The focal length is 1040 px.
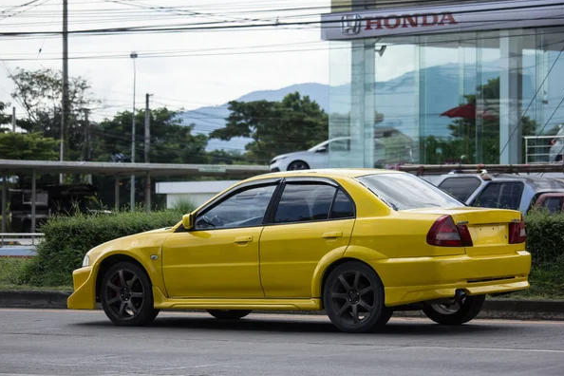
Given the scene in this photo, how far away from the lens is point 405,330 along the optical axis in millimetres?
10016

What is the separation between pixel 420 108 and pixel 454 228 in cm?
2808

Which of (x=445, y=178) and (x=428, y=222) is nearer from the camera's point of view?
(x=428, y=222)

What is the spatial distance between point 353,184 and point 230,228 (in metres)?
1.44

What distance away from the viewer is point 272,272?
10.1 meters

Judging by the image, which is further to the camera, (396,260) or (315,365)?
(396,260)

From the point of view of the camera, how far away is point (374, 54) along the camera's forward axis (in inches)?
1490

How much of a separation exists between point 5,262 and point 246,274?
8717mm

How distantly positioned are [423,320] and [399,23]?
26397 mm

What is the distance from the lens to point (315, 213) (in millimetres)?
10086

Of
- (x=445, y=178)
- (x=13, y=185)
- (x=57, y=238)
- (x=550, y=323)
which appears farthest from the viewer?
(x=13, y=185)

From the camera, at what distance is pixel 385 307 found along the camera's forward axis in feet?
30.8

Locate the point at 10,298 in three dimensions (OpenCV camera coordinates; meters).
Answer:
(-3.81, 1.56, 14.70)

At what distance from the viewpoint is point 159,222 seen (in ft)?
51.4

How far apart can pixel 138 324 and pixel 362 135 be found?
90.6 ft

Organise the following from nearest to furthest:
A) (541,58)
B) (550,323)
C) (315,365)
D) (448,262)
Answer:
(315,365) → (448,262) → (550,323) → (541,58)

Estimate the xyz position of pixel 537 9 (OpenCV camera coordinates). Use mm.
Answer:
(8359, -5847, 34112)

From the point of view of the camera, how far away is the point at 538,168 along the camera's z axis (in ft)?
65.1

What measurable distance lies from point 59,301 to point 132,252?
3742 mm

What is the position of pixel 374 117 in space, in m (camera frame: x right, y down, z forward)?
(3.36, -2.57, 37.90)

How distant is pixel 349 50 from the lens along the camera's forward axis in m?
38.2

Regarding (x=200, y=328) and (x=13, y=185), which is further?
(x=13, y=185)

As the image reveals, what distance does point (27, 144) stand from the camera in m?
65.8
